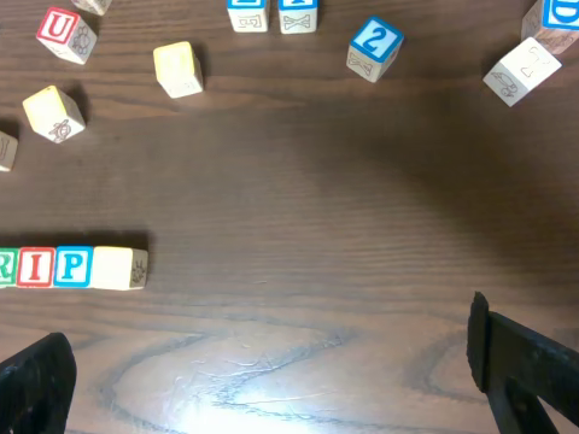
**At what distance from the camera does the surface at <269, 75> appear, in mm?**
~326 millimeters

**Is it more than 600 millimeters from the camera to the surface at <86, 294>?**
No

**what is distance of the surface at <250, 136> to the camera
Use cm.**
~31.9 centimeters

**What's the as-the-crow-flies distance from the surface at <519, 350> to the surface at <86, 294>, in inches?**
~12.2 inches

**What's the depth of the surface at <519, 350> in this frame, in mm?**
~79 millimeters

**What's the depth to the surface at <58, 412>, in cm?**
~8.1 centimeters

